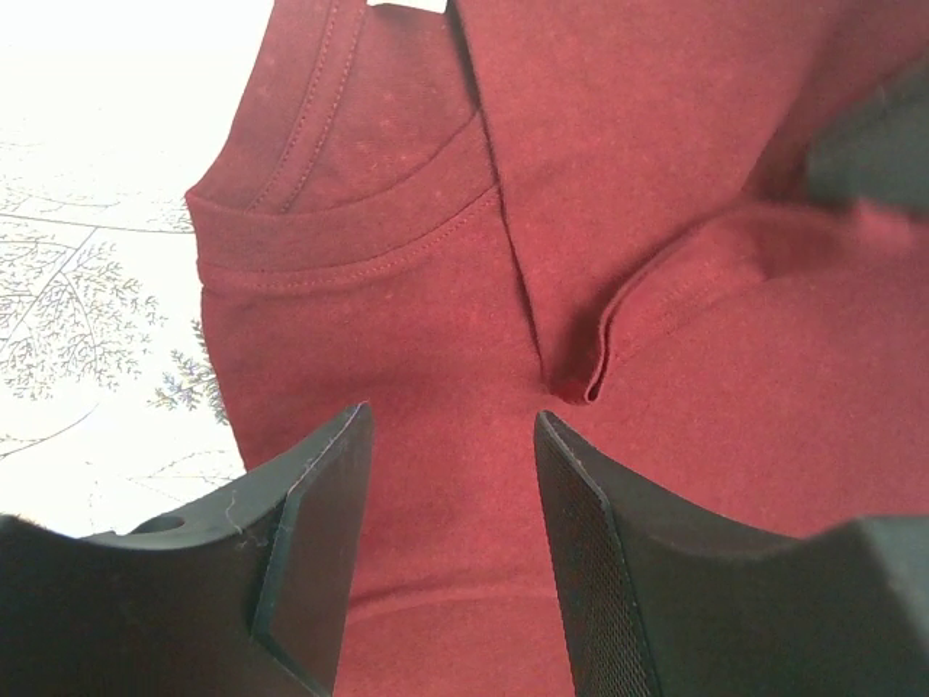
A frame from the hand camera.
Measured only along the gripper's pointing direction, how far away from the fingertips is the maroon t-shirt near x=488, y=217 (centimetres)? 7.4 cm in the pointing direction.
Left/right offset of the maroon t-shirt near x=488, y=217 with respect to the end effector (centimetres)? Around 1.3 cm to the right.
